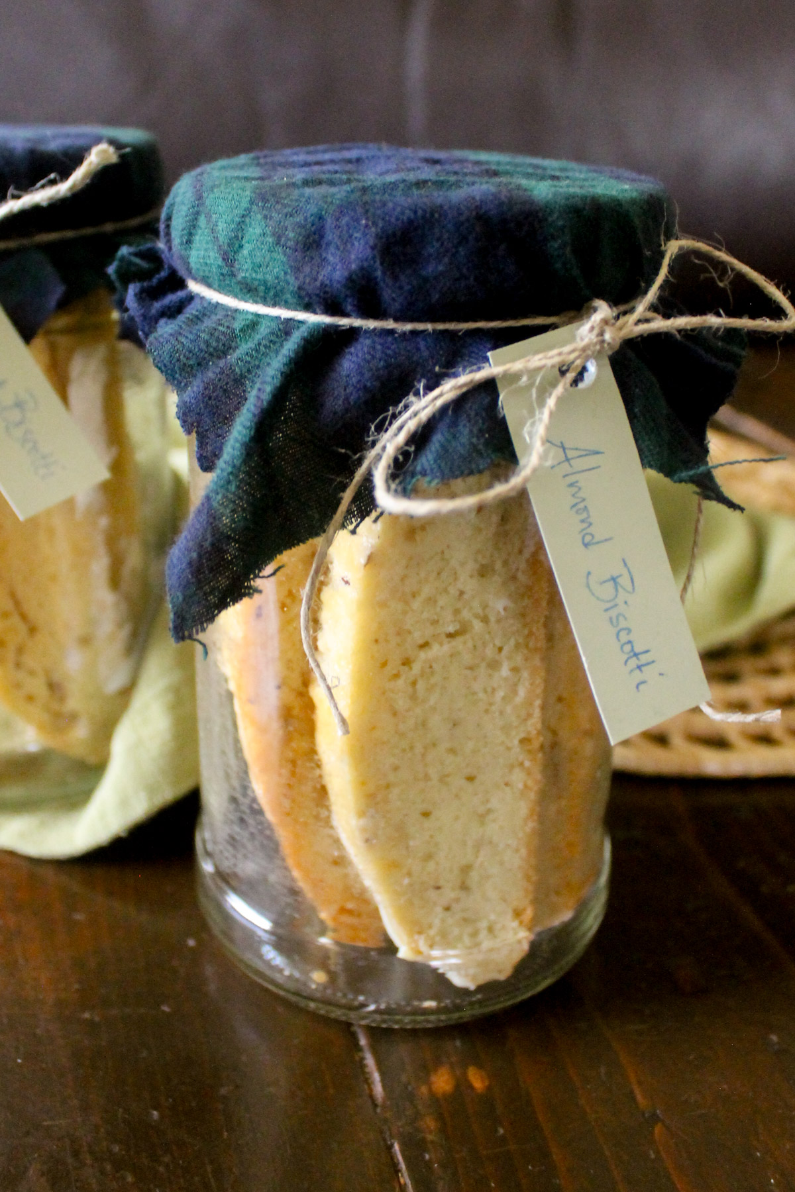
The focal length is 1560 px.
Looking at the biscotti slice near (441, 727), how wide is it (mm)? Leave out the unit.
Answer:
45
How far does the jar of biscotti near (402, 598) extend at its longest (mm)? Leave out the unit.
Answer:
173
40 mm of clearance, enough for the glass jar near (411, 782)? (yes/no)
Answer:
no
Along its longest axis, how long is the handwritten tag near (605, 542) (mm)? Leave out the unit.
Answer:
76
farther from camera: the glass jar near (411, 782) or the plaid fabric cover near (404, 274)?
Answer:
glass jar
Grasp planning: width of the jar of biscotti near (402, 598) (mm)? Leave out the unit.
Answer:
108
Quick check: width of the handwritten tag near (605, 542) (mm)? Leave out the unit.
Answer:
21
